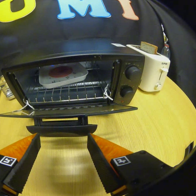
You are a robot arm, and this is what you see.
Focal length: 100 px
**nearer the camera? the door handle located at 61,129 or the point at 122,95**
door handle located at 61,129

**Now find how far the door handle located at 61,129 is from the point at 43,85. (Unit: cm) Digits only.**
17.2

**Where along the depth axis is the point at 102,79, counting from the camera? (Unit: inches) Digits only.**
11.8

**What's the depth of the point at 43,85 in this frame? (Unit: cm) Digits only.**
24.5

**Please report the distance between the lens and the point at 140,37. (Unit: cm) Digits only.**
63.2

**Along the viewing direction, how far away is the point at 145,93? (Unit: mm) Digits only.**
350

